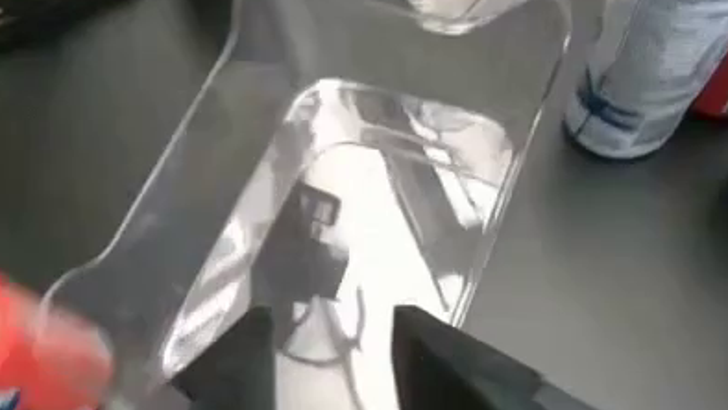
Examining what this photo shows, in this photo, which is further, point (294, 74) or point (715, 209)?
point (294, 74)

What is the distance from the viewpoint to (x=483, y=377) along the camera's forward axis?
77 mm

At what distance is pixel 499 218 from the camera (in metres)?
0.36

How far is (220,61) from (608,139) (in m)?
0.26

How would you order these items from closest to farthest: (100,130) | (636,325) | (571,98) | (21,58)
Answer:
1. (636,325)
2. (571,98)
3. (100,130)
4. (21,58)

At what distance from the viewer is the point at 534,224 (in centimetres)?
35.6

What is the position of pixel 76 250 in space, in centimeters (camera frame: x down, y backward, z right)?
(3.0, -37.7, -19.3)

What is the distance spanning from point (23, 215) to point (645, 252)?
395 mm

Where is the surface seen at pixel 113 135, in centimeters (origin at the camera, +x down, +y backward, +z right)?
(-5.1, -41.6, -18.3)

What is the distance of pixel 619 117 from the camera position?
330 mm

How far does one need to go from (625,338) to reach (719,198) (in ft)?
0.32

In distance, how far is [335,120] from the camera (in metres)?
0.40

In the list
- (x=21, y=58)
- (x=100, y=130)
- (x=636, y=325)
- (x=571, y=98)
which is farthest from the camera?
(x=21, y=58)

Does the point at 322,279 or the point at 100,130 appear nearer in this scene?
the point at 322,279

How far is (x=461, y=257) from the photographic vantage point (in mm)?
351

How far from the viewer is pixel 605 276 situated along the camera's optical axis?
339mm

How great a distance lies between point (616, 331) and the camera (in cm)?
32.6

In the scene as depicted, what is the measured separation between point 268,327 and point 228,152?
1.038 feet

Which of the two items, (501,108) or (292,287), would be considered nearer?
(292,287)

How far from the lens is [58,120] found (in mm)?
428

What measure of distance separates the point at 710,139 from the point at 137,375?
357mm

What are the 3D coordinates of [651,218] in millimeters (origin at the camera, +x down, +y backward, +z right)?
(8, -351, 155)

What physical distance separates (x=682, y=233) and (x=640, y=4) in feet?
0.45
